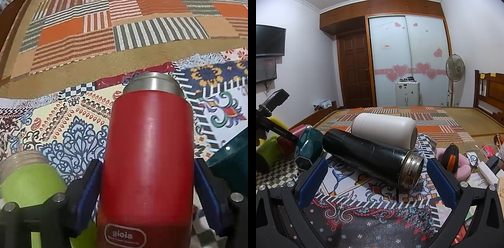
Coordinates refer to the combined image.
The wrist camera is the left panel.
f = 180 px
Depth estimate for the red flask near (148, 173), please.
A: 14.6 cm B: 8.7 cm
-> B
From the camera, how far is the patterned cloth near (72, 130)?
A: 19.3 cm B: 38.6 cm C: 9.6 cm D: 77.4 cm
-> A
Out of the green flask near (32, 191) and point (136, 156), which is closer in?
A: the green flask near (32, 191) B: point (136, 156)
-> B
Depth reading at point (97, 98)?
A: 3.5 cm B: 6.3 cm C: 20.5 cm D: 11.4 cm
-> C
